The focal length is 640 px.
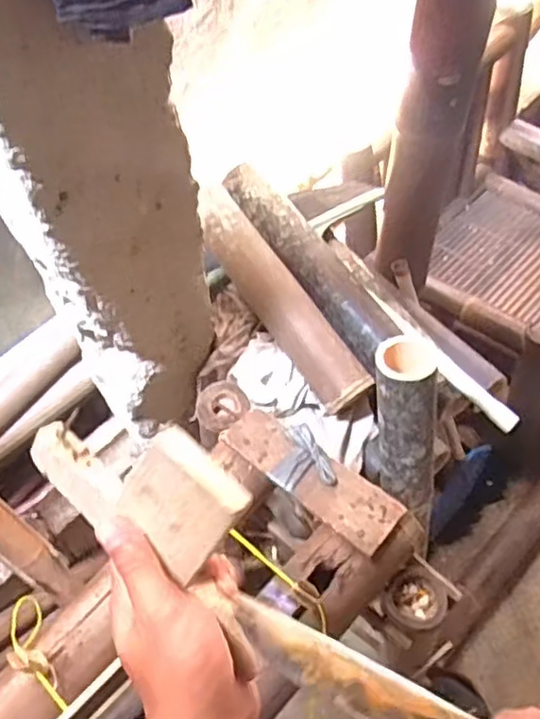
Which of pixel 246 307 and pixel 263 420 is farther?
pixel 246 307

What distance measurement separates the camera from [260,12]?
1.58 m

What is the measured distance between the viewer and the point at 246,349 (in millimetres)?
895

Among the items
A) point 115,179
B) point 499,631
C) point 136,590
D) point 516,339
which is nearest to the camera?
point 136,590

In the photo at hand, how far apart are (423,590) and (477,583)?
94.9cm

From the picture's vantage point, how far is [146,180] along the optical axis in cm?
64.0

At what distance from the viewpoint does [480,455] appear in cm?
149.3

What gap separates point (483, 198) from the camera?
5.758 feet

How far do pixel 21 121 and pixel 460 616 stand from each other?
1307 millimetres

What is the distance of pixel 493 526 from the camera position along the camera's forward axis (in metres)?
1.51

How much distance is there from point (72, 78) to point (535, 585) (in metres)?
1.42

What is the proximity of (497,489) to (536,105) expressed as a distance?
1.31m

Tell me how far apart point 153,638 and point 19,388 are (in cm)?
84.0

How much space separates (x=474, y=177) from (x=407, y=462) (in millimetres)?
1228

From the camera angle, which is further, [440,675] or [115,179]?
[440,675]

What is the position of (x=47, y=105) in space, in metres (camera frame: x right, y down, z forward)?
(-0.178, -0.204, 0.512)

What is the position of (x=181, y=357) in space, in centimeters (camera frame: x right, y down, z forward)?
(-12.1, -0.3, 88.3)

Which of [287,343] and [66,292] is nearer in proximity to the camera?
[66,292]

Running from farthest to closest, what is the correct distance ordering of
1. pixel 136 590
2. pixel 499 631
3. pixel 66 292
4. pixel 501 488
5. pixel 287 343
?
1. pixel 501 488
2. pixel 499 631
3. pixel 287 343
4. pixel 66 292
5. pixel 136 590

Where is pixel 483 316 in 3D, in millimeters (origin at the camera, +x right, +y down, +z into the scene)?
(437, -88, 1310)

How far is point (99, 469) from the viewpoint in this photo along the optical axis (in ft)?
1.26

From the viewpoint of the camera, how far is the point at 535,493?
1.51 metres

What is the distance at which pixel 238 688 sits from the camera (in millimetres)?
347
